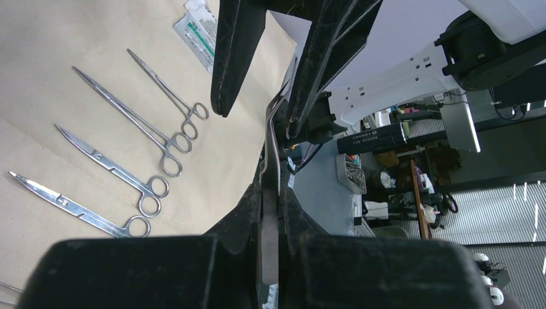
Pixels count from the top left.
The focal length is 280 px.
Q1. From the camera, how far is the spot at (148, 85), in mm? Format: JSON
A1. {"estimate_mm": 354}

Q2. What's the z-distance of the spot at (168, 88) from the camera, in mm? Format: JSON
A2. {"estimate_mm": 378}

Q3. Report the depth value at the spot at (480, 55). (in mm) Format: JSON
A3. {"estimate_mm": 352}

Q4. which one closer to camera, the spot at (157, 179) or the spot at (253, 107)? Format: JSON
A4. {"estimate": "spot at (157, 179)"}

Q5. What's nearer the camera in this picture, the spot at (125, 99) or the spot at (409, 33)? Format: JSON
A5. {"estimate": "spot at (125, 99)"}

Q6. What is the direct line distance between the spot at (480, 55) and the spot at (253, 107), in mm? Format: JSON
A6. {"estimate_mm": 364}

Q7. How far is it from the spot at (125, 99) over to the spot at (409, 33), in mm? Format: JSON
A7. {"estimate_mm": 687}

